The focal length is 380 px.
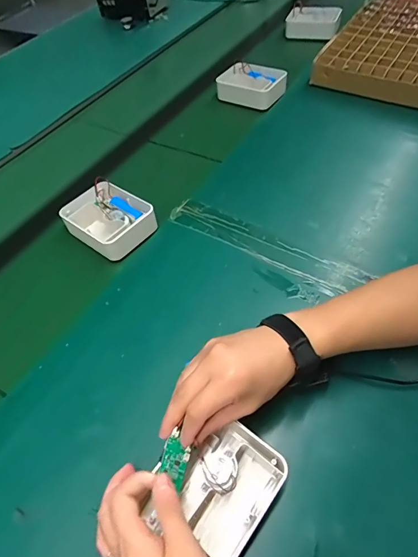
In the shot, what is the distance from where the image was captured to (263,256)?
0.537 meters

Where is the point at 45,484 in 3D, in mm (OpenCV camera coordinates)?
(-167, 210, 386)

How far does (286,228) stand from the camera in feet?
1.855

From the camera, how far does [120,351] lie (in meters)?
0.463

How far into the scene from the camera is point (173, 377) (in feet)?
1.418

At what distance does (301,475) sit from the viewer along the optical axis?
14.75 inches

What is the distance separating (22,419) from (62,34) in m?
1.068

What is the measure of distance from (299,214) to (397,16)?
633 millimetres

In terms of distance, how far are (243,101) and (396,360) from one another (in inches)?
23.42

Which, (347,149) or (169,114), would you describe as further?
(169,114)

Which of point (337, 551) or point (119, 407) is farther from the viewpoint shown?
point (119, 407)

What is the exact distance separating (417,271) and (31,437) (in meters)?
0.458

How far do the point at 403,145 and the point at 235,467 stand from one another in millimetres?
609

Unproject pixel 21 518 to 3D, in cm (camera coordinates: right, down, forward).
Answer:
(-18.2, 23.4, 36.9)

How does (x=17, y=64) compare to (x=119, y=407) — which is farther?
(x=17, y=64)

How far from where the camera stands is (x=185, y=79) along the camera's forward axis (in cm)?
122.7

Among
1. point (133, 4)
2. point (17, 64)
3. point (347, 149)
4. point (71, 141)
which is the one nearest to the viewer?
point (347, 149)

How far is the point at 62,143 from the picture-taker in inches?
30.49

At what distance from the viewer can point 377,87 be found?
714mm

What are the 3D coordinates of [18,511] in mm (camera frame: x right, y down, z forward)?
(-187, 229, 372)

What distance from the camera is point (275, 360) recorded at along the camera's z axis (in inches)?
13.22

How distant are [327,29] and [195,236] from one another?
696mm

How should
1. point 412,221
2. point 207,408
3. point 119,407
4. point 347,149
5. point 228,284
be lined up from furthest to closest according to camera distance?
point 347,149
point 412,221
point 228,284
point 119,407
point 207,408
